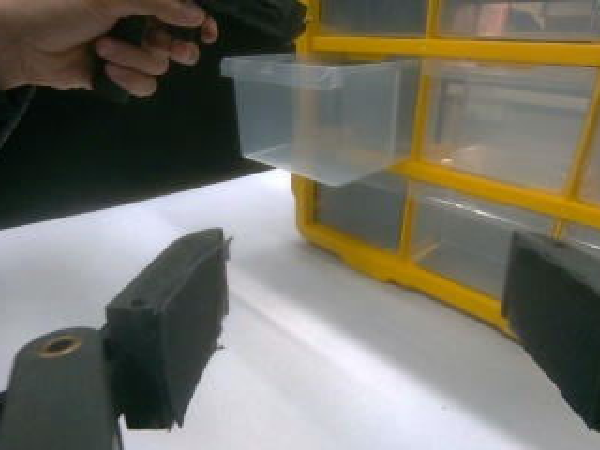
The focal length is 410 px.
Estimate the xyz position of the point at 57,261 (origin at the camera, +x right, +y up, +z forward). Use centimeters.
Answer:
(-23.8, -3.6, 41.7)

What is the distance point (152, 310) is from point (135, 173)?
1.837 feet

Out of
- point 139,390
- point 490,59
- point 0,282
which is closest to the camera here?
point 139,390

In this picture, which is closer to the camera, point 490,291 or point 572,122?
point 572,122

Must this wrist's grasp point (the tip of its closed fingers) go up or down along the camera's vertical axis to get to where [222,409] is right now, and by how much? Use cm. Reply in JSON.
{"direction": "down", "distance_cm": 10.8}

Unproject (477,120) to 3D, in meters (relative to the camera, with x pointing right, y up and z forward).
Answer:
(0.131, 0.077, 0.293)

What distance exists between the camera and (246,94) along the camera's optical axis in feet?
1.062

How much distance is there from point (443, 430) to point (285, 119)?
23.1 centimetres

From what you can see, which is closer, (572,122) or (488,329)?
(572,122)

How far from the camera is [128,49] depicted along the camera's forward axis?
267 mm

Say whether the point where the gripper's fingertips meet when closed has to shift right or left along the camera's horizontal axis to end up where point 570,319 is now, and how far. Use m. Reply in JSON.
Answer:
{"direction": "right", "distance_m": 0.036}

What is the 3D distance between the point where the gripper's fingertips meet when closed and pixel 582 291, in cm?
5.4

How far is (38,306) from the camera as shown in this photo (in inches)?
13.90

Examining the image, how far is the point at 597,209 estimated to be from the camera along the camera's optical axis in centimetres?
24.4

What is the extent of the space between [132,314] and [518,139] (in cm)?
28.6

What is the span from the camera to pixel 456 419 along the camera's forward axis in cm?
24.5

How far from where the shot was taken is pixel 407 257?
1.224 ft

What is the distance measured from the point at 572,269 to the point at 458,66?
0.252m

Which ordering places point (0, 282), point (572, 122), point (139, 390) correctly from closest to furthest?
point (139, 390) < point (572, 122) < point (0, 282)

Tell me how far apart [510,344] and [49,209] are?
0.536 meters

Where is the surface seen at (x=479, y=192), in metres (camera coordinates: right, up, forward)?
(0.134, 0.025, 0.297)

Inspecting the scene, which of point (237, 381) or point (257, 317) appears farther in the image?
point (257, 317)

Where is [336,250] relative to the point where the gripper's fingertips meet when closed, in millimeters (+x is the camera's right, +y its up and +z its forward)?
(22, -20, 309)

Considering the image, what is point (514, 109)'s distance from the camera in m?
0.271

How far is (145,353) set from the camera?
2.63 inches

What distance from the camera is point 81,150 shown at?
535 millimetres

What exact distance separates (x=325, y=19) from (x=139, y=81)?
183 millimetres
